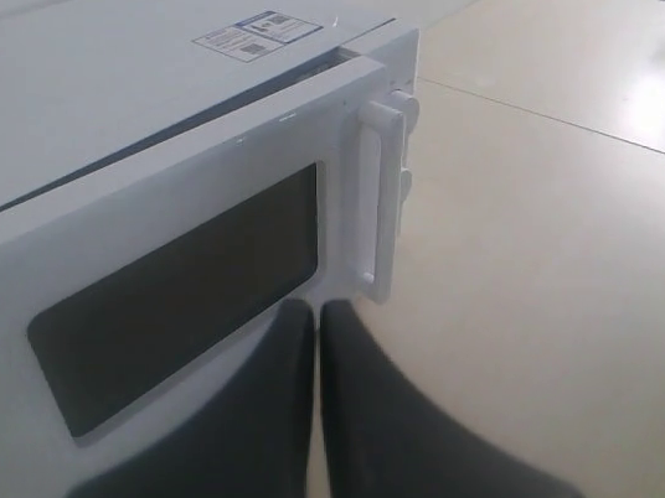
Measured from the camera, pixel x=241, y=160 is 40.8 cm away.
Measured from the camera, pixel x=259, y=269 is 48.8 cm away.
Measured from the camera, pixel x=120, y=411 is 43.5 cm away.
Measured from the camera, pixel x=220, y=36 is 50.6 cm away.
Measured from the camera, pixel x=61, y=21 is 53.6 cm away.
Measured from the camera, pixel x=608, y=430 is 51.6 cm away.
